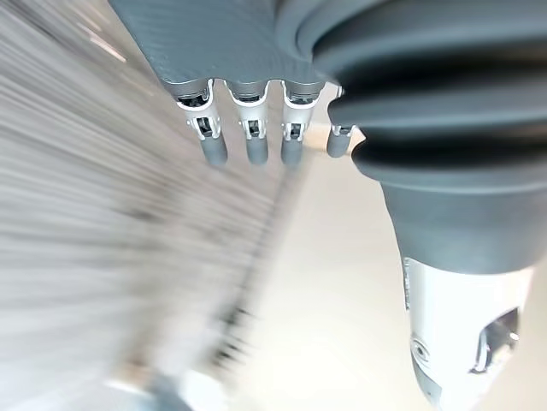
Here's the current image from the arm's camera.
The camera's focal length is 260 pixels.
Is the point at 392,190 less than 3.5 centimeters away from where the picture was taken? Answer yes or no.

no

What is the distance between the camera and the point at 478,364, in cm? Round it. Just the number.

8

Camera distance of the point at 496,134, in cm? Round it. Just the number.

5

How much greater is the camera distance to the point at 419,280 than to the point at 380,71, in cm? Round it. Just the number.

3

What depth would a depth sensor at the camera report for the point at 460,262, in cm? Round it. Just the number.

7

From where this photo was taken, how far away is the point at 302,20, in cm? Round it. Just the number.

6

